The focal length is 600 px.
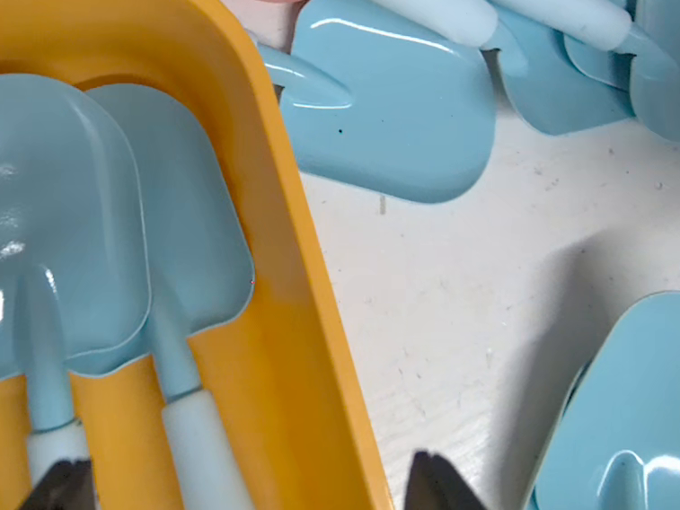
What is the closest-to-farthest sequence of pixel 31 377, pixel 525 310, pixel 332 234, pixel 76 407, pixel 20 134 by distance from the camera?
1. pixel 20 134
2. pixel 31 377
3. pixel 76 407
4. pixel 332 234
5. pixel 525 310

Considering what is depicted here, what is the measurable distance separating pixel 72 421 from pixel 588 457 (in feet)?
0.607

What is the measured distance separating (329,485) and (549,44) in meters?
0.188

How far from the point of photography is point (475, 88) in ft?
0.793

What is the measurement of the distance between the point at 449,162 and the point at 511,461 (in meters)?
0.108

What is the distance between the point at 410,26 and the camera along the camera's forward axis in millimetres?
232

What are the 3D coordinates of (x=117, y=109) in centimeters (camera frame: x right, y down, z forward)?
(-7.4, -4.5, 18.8)

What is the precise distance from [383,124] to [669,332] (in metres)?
0.124

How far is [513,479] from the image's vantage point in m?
0.258

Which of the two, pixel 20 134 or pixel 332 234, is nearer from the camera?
pixel 20 134

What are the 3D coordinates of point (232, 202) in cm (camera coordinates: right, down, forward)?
(-3.7, -1.7, 20.0)

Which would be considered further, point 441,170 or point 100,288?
point 441,170

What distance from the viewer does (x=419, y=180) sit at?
236 mm

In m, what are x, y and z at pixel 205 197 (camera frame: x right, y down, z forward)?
(-0.045, -0.018, 0.197)

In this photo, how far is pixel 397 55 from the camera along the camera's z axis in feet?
0.773

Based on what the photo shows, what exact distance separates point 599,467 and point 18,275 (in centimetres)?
21.8

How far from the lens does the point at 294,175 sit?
15.9 centimetres

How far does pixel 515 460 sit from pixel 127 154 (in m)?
0.182

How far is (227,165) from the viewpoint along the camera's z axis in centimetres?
19.4

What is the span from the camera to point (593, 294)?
0.887 feet

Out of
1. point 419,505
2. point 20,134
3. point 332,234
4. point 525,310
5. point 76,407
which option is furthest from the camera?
point 525,310

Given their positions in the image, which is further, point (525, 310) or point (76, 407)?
point (525, 310)

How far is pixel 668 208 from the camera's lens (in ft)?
0.929
